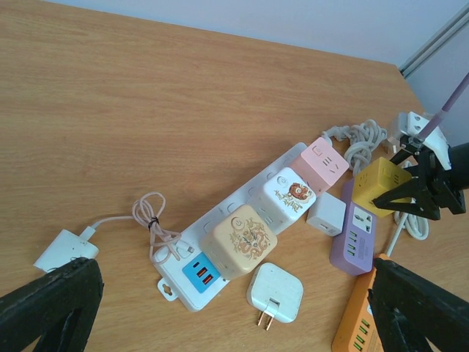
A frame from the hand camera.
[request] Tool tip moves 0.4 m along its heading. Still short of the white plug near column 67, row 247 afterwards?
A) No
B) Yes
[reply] A)
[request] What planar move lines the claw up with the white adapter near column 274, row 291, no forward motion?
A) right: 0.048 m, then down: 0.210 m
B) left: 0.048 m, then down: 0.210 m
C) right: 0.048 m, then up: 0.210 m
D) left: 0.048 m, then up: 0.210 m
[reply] A)
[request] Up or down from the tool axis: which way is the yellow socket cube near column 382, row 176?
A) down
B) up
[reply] A)
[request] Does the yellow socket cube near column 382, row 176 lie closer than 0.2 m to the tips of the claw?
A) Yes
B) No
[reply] B)
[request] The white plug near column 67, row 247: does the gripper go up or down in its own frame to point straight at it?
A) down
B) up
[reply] A)
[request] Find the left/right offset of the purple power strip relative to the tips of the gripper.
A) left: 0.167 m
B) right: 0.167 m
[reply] B)
